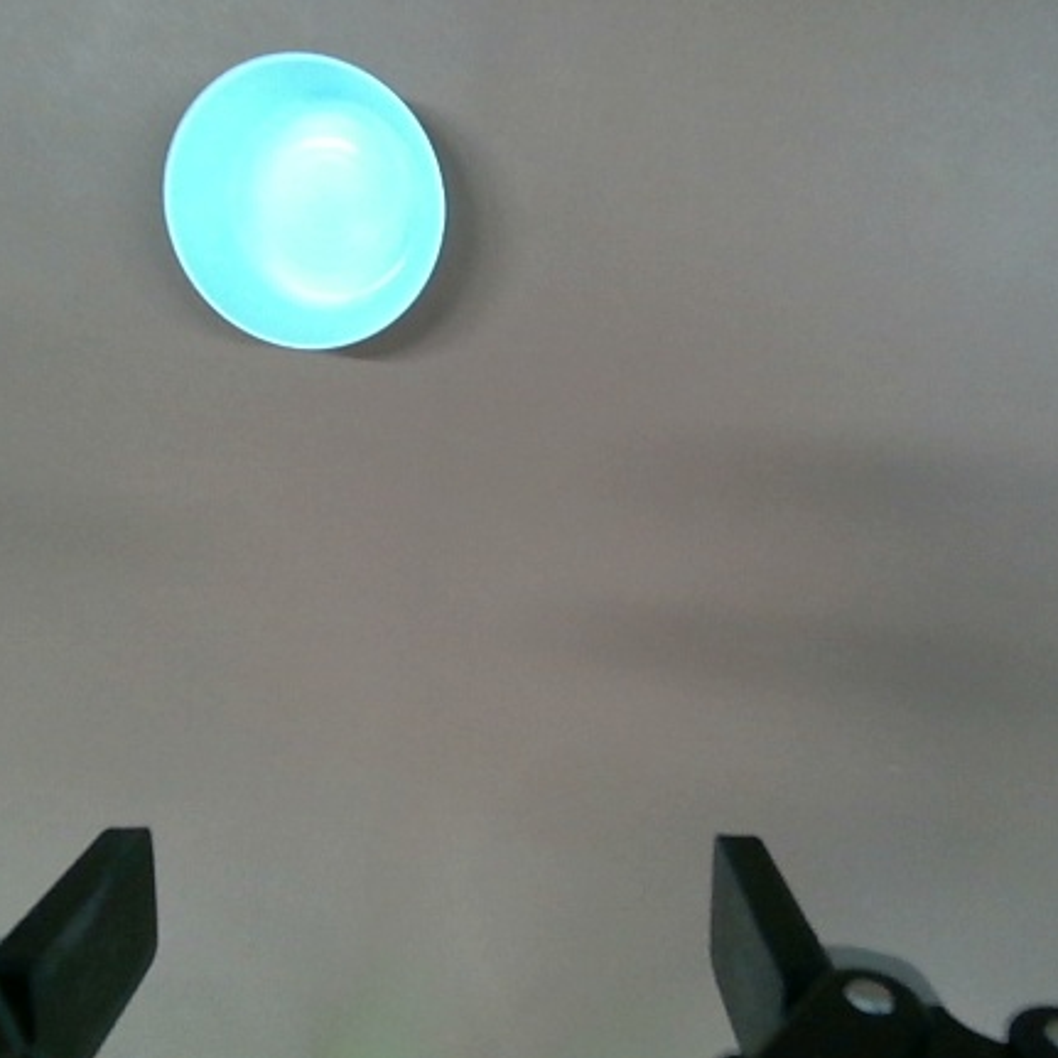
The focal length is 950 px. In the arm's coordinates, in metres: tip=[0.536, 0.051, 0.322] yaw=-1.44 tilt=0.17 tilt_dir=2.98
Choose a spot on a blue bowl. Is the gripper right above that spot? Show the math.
Blue bowl: pixel (305, 185)
Spot straight below the gripper: (506, 452)
Gap right in the image ≈ -0.089 m
Gap up in the image ≈ 0.126 m
Image right, in the arm's axes = (cos(yaw), sin(yaw)) = (cos(-1.44), sin(-1.44)) = (0.130, -0.991)
Image up, in the arm's axes = (-sin(yaw), cos(yaw)) = (0.991, 0.130)
Move = gap right * image right + gap up * image up = -0.089 * (0.130, -0.991) + 0.126 * (0.991, 0.130) = (0.113, 0.105) m
New position = tip + move = (0.536, 0.051) + (0.113, 0.105) = (0.649, 0.156) m
Length of the move = sqrt(0.113^2 + 0.105^2) = 0.154 m
Lined up (within 0.02 m)? 0.154 >= 0.02, so no
